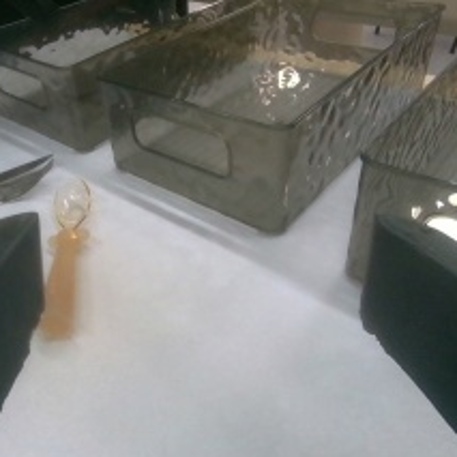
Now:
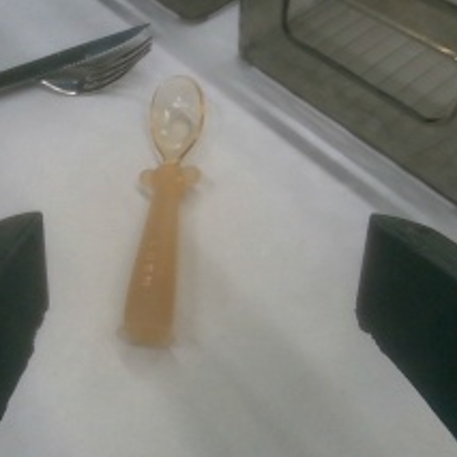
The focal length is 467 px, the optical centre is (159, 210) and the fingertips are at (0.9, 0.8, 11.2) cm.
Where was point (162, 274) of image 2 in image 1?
[64, 295]
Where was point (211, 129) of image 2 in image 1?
[98, 211]
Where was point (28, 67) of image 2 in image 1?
out of view
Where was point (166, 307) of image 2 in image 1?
[68, 314]
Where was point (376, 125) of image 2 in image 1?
[203, 191]
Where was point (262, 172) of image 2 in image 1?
[133, 230]
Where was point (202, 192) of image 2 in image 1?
[92, 247]
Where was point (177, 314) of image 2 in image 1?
[76, 318]
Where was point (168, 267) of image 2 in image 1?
[69, 291]
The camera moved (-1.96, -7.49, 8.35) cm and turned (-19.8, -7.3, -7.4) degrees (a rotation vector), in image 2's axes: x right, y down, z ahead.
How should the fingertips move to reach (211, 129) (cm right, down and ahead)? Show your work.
Match in image 1: (98, 211)
Lens distortion: small
Corrected for the turn = (98, 211) rotated by (19.8, 7.3, 7.4) degrees = (168, 39)
Shift in y = 39 − 129 = -90 px
Pixels from centre = 39 − 210 = -171 px
Depth = (focal length × move down − pixels from centre × move ahead) / shift = (467 × (-7.49) − (-171) × 8.35) / (-90) = (-3497.83 − (-1427.85)) / (-90) = -2069.98 / (-90) = 23.0 cm
Right of the camera = (x − centre x) × depth / focal length = (211 − 159) × 23.0 / 467 = 2.6 cm
Down from the camera = (y − centre y) × depth / focal length = (129 − 210) × 23.0 / 467 = -4.0 cm
Offset = (right, down, depth) − fingertips = (2.6, -4.0, 23.0) − (0.9, 0.8, 11.2) = (1.7, -4.8, 11.8) cm
Would closing now pinch that exact spot? no
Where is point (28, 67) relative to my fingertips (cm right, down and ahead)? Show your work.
Match in image 1: out of view, so can't triangulate
Estimated depth ≈ 26.0 cm
Right of the camera = (x − centre x) × depth / focal length = (28 − 159) × 26.0 / 467 = -7.3 cm
Down from the camera = (y − centre y) × depth / focal length = (67 − 210) × 26.0 / 467 = -8.0 cm
Offset = (right, down, depth) − fingertips = (-7.3, -8.0, 26.0) − (0.9, 0.8, 11.2) = (-8.2, -8.8, 14.8) cm
Would closing now pinch that exact spot? no
